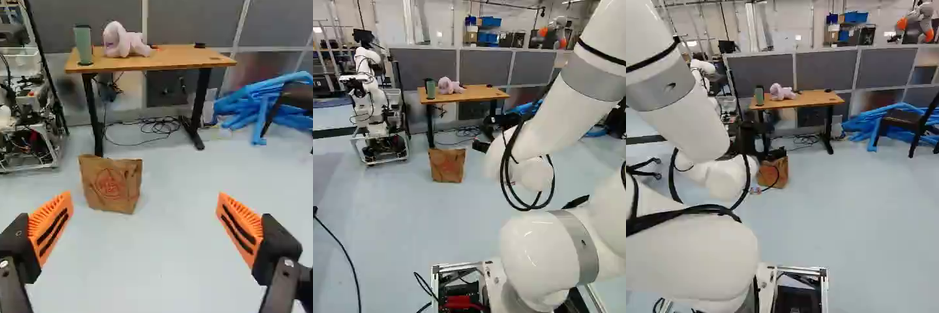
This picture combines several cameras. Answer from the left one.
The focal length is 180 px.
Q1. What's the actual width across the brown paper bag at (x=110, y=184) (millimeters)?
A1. ~346 mm

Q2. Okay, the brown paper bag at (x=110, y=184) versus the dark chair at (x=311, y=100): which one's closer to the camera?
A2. The brown paper bag

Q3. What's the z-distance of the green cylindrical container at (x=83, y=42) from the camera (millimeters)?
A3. ~1028 mm

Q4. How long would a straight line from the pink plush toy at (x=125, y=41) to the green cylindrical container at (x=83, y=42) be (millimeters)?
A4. ~261 mm

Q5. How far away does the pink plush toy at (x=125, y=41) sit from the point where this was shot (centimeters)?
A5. ~113.2 cm

